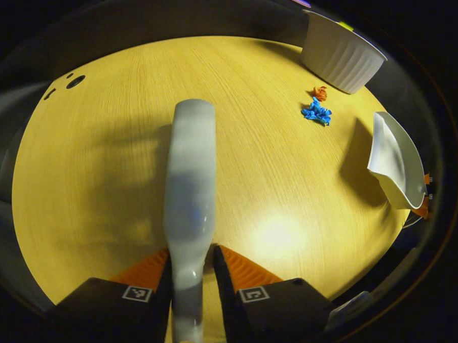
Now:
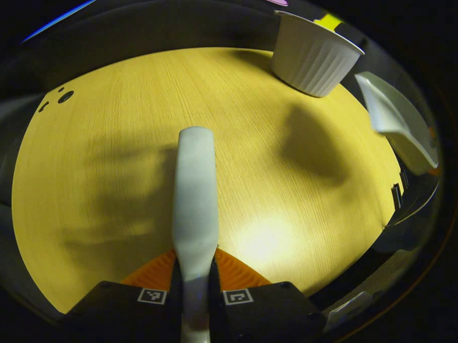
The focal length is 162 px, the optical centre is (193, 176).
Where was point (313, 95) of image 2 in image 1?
[345, 92]
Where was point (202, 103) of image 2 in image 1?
[247, 91]
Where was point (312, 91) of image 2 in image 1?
[343, 87]
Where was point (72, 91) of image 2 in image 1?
[83, 76]
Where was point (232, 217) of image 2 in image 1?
[296, 220]
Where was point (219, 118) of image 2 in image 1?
[269, 108]
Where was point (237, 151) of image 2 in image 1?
[294, 146]
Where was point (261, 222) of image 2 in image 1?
[319, 223]
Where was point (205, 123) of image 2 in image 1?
[257, 112]
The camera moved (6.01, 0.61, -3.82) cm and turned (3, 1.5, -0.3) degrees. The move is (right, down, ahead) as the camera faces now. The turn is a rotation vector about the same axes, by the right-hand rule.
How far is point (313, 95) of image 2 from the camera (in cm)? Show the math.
Match in image 1: (345, 92)
Lens distortion: too large to triangulate
Depth ≈ 26.0 cm
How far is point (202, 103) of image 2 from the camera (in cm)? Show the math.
Match in image 1: (247, 91)
Lens distortion: too large to triangulate
Depth ≈ 24.5 cm
